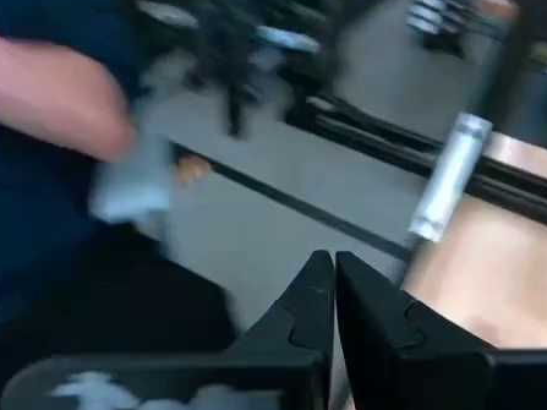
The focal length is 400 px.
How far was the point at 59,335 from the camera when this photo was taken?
19.20 inches

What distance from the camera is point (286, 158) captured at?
72.69 inches

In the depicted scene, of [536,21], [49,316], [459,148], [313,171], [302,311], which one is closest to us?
[302,311]

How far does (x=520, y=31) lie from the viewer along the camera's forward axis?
14.91 inches

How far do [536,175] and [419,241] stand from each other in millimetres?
223

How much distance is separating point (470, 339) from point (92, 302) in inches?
21.41

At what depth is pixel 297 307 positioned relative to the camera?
7.2 cm

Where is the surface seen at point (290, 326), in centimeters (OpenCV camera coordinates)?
(0.3, 2.0, 6.6)

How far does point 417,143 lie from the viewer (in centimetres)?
53.4

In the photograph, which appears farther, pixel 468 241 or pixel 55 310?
pixel 55 310

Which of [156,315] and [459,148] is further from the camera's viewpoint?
[156,315]

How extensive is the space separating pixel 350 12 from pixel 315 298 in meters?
0.541

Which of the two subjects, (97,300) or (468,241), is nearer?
(468,241)

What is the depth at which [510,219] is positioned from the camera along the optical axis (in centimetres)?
47.9

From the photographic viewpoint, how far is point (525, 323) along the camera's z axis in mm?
372

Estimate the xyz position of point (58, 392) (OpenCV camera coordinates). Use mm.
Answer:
(-18, 16, 35)

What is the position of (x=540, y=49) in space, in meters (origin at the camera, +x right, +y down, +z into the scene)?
(0.270, -0.158, 0.382)

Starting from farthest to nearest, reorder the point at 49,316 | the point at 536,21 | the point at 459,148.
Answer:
the point at 49,316 > the point at 459,148 > the point at 536,21

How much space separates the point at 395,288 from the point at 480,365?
0.042 metres

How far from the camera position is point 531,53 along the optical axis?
0.387 metres

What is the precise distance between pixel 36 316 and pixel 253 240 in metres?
0.949

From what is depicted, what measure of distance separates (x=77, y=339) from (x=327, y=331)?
0.506 meters

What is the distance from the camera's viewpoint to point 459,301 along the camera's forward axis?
1.269 feet
